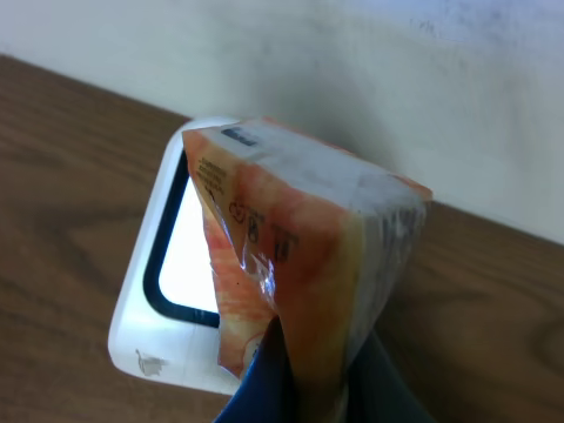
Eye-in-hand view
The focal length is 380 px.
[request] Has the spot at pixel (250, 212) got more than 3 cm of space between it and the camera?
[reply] yes
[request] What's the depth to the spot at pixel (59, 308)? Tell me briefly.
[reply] Roughly 21.2 cm.
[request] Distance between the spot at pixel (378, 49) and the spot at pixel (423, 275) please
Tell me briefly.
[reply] Around 15.8 cm, point to point.
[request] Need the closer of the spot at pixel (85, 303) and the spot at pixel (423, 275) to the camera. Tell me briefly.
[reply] Should be the spot at pixel (85, 303).
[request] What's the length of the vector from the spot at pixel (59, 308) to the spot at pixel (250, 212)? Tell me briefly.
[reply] They're about 19.3 cm apart.
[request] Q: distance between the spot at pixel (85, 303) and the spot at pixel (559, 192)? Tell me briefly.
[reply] About 30.3 cm.
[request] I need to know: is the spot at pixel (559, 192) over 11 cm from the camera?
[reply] yes
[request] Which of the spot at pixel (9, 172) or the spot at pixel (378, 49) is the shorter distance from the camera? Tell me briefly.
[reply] Going with the spot at pixel (378, 49).
